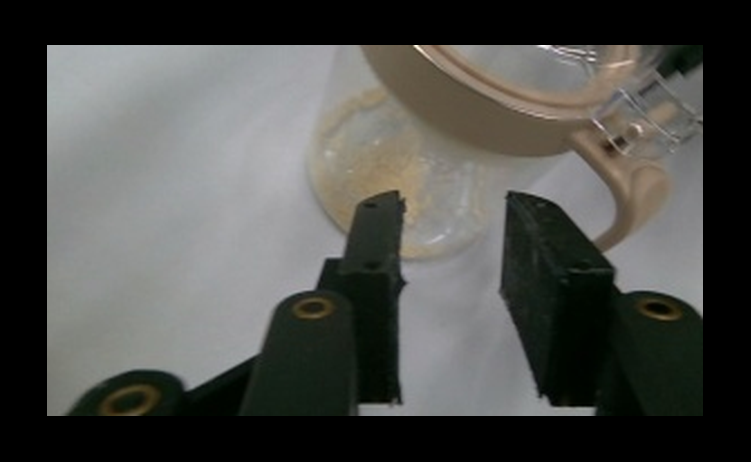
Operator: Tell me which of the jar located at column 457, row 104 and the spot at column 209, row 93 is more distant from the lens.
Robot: The spot at column 209, row 93.
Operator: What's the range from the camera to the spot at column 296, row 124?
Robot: Approx. 20.2 cm.
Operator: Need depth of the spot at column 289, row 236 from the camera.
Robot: Approx. 18.1 cm.
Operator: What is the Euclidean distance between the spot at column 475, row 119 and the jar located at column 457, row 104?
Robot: Approx. 0.6 cm.
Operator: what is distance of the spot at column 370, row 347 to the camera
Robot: Approx. 8.0 cm.
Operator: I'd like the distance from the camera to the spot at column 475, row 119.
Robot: Approx. 11.9 cm.
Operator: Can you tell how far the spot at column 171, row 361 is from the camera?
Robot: Approx. 15.3 cm.
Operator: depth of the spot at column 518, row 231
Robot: Approx. 9.8 cm.
